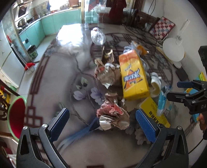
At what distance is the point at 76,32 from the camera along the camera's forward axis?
1.297ft

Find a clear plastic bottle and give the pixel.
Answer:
(97,36)

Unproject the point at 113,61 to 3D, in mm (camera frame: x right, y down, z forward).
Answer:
(38, -79, 260)

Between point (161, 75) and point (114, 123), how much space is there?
28.7 cm

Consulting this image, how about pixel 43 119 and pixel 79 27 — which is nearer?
pixel 43 119

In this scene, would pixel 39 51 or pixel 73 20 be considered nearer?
pixel 39 51

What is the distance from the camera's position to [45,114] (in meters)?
0.165

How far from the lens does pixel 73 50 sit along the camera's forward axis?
298mm

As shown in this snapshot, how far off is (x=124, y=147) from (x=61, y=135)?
0.155m

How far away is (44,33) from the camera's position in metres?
1.696

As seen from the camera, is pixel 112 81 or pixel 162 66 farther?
pixel 162 66

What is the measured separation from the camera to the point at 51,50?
29.5 centimetres

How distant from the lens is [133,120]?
18.1 centimetres

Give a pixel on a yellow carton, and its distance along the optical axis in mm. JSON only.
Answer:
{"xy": [133, 76], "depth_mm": 168}

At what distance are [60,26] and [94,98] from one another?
273.5cm

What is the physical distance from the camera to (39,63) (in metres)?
0.254

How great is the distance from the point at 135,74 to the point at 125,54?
80mm

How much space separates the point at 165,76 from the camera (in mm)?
272

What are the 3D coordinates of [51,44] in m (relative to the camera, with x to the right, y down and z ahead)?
(-0.278, -0.223, 0.325)
